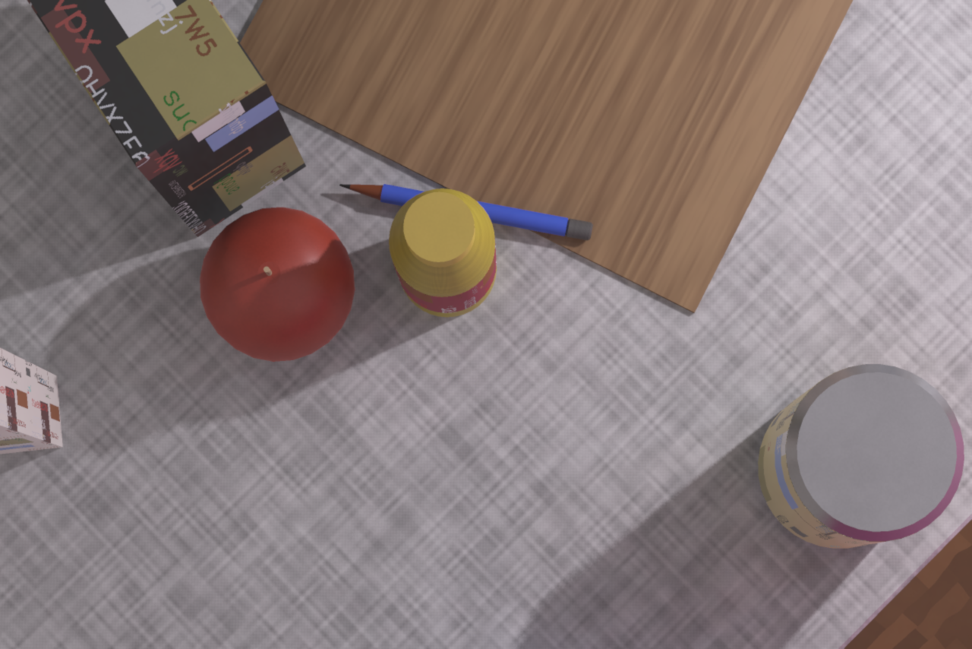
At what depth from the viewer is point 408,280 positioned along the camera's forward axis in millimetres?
906

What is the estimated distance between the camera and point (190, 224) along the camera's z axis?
0.958 meters

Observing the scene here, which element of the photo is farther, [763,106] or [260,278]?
[763,106]

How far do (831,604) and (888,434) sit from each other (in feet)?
0.428

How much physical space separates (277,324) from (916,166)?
31.3cm

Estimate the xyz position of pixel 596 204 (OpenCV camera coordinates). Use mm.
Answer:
(52, -57, 984)

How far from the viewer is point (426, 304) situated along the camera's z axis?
950 mm

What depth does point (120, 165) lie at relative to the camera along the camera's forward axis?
3.259 feet

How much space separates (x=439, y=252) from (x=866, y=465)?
199 mm

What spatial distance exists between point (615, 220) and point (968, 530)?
83.9cm

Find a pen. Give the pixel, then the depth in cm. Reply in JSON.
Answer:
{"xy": [493, 210], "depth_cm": 97.6}

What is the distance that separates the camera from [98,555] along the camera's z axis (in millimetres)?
969

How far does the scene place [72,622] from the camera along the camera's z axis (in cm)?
96.5

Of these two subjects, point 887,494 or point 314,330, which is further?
point 314,330

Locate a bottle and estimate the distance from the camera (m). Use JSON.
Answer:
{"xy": [443, 251], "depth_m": 0.875}

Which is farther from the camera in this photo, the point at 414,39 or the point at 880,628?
the point at 880,628

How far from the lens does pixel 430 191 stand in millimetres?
909

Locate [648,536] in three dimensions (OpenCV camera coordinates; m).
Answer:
(0.076, 0.098, 0.966)

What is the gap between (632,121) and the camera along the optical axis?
3.246ft
